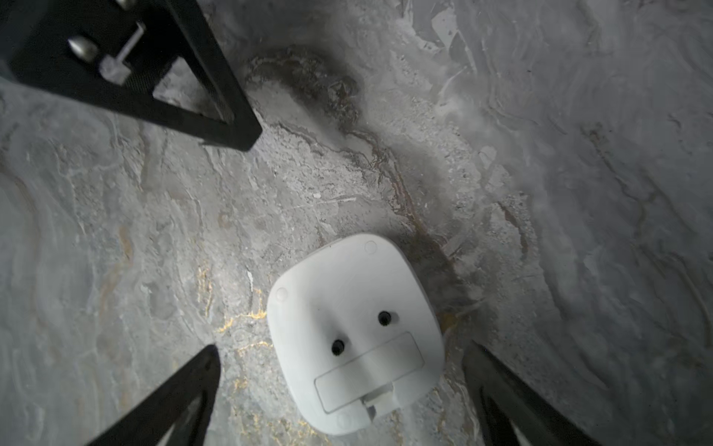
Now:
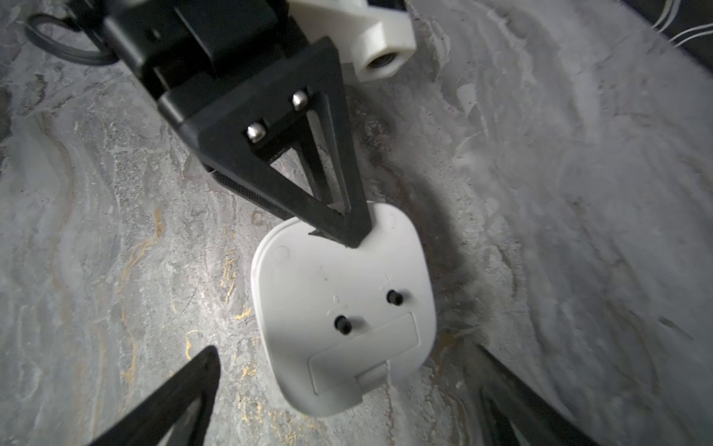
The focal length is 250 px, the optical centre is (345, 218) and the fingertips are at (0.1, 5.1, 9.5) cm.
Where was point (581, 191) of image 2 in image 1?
[599, 116]
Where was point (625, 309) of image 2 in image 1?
[665, 252]
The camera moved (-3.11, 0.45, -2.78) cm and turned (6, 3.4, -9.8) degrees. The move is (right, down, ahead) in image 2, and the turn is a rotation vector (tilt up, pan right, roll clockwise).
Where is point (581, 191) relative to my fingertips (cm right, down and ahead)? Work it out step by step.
Same point in image 1: (599, 116)
Lens distortion: small
Without the rotation = (599, 116) rotated by (-6, -3.4, 9.8) degrees = (575, 189)
Disparity in x = 575 - 581 = -6 px, too small to triangulate
Depth ≈ 22.0 cm
Right of the camera ≈ 20.9 cm
Down from the camera ≈ -2.2 cm
Offset = (right, down, depth) - fingertips = (20.9, -2.2, 22.0) - (0.1, 5.1, 9.5) = (20.8, -7.3, 12.5) cm
Would closing now pinch that exact spot? no
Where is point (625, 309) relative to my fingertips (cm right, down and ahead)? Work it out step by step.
Same point in image 1: (665, 252)
Lens distortion: small, but non-square pixels can throw off triangulation
Depth ≈ 19.2 cm
Right of the camera ≈ 21.6 cm
Down from the camera ≈ 6.6 cm
Offset = (right, down, depth) - fingertips = (21.6, 6.6, 19.2) - (0.1, 5.1, 9.5) = (21.5, 1.5, 9.7) cm
Would closing now pinch that exact spot? no
